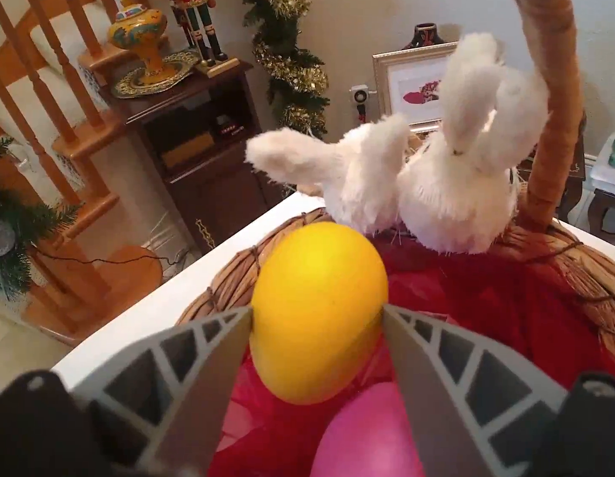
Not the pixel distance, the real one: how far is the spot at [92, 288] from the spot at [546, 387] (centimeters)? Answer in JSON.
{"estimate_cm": 128.1}
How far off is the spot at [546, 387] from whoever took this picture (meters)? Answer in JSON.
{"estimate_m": 0.077}
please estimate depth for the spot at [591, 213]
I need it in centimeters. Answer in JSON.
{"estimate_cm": 110.9}
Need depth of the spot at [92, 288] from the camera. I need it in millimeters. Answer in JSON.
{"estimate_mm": 1166}
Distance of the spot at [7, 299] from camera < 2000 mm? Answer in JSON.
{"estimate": true}
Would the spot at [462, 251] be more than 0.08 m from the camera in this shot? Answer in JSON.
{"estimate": true}
